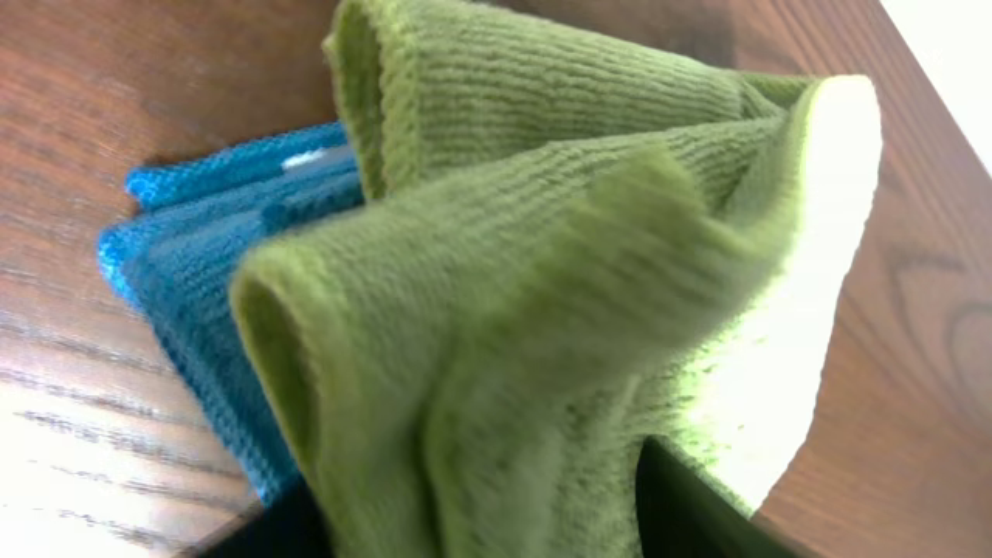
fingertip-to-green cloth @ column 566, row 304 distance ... 3.6 centimetres.
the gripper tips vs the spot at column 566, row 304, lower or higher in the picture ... Lower.
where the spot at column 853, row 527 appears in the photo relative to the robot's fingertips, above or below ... Below.
